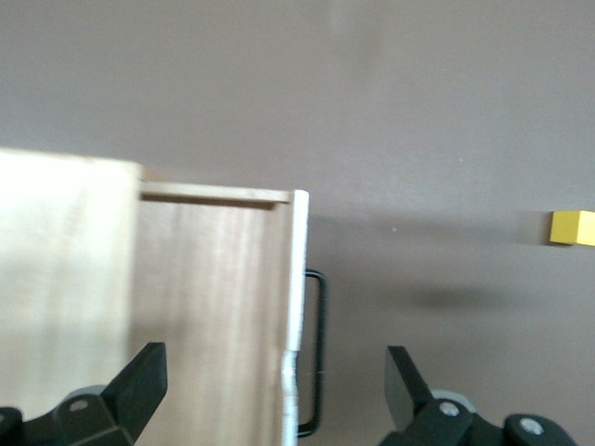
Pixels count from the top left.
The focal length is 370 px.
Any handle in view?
Yes

